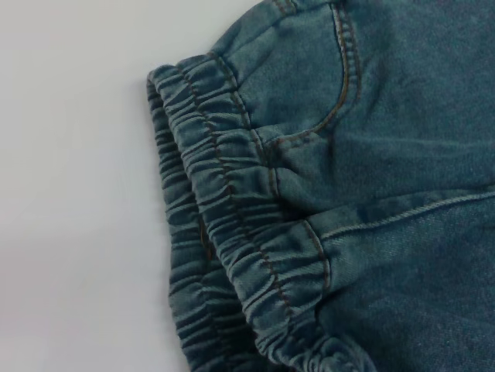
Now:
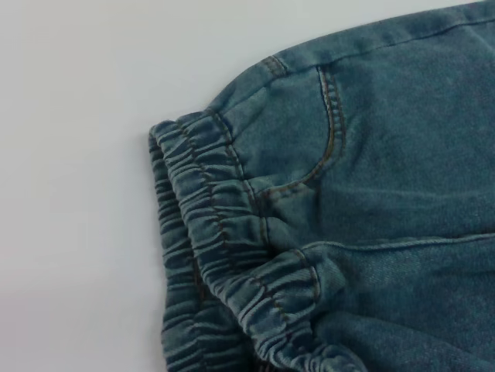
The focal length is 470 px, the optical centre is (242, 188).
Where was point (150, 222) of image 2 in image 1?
[151, 175]
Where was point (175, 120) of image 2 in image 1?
[175, 64]
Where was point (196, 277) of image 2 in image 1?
[202, 234]
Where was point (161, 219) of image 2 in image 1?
[162, 173]
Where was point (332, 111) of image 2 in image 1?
[347, 53]
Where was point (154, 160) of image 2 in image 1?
[153, 109]
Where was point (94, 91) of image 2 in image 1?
[86, 33]
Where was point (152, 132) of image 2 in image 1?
[150, 77]
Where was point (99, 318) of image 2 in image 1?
[99, 277]
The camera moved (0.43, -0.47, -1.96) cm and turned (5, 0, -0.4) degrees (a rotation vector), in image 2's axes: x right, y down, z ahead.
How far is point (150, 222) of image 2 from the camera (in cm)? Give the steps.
Same point in image 1: (151, 175)
Lens distortion: small
Without the rotation = (151, 175) rotated by (-5, 0, 0.4) degrees = (151, 215)
Parallax in y = 215 − 222 = -7 px, too small to triangulate
Depth ≈ 28.1 cm
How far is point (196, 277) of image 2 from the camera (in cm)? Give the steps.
Same point in image 1: (202, 234)
Lens distortion: small
Without the rotation = (202, 234) rotated by (-5, 0, 0.4) degrees = (201, 276)
Parallax in x = 201 − 196 = 5 px, too small to triangulate
Depth ≈ 26.1 cm
